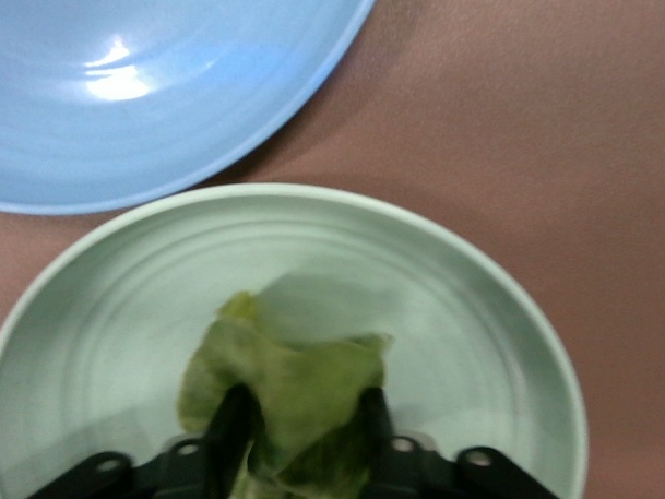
[request] What's the depth of the point at (295, 233) in this frame?
[reply] 12.9 cm.
[request] what depth is the green lettuce at (292, 394) at
[reply] 12.3 cm.
[request] Between the point at (57, 94) and the point at (295, 233), how far is it?
[reply] 8.4 cm.
[request] Quick sanity check: the point at (24, 20) more than 23 cm out from the camera?
[reply] No.
[request] Depth of the point at (205, 143) from the viewer?
[reply] 11.9 cm.
[request] Is the point at (451, 389) nearer to the point the photo was taken from than the point at (192, 104)?
[reply] No.
[request] Guess how far the point at (57, 94) is from the lens.
[reply] 12.8 cm.
